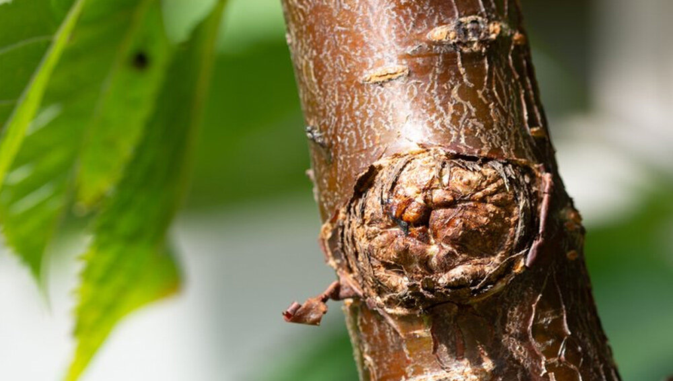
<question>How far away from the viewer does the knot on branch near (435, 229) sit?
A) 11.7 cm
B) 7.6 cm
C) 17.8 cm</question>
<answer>C)</answer>
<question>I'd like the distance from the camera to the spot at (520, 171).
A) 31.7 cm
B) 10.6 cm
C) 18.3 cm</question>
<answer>C)</answer>
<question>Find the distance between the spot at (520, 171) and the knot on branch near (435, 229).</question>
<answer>1.7 cm</answer>
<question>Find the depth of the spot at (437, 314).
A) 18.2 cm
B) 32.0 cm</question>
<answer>A)</answer>
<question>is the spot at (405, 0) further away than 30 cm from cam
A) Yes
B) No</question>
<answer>B)</answer>
